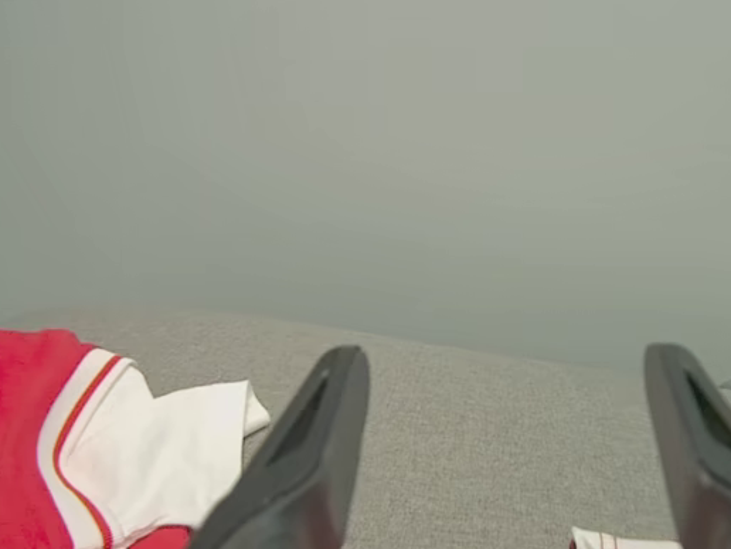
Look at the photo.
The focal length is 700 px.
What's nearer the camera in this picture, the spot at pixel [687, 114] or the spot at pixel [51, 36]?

the spot at pixel [687, 114]

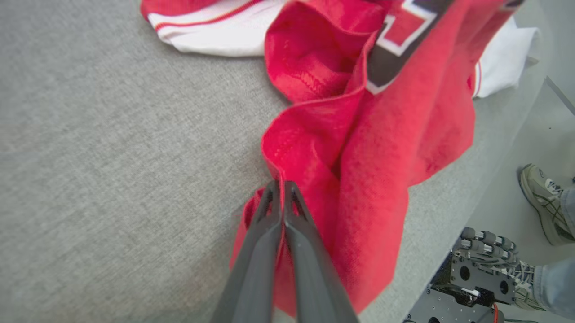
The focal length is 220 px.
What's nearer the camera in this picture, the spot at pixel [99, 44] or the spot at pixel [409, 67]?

the spot at pixel [409, 67]

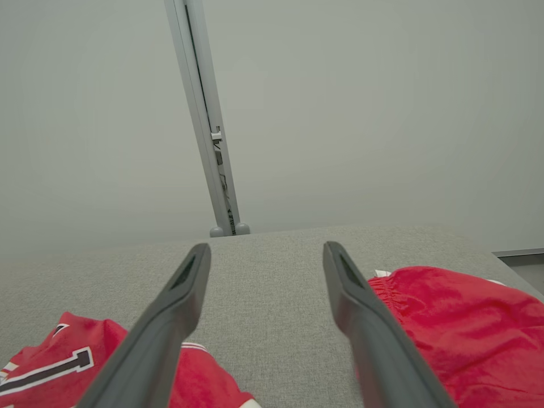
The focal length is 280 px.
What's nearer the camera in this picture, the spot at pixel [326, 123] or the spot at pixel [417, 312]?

the spot at pixel [417, 312]

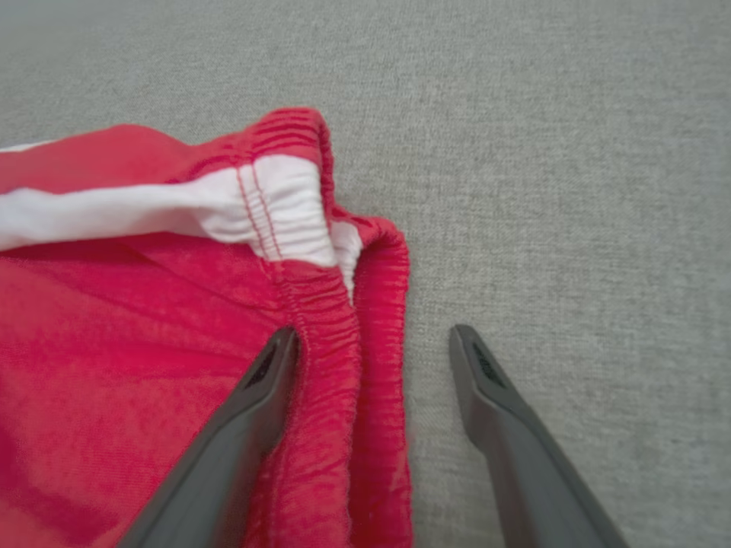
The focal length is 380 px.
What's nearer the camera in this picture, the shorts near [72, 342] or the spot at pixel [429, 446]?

the spot at pixel [429, 446]

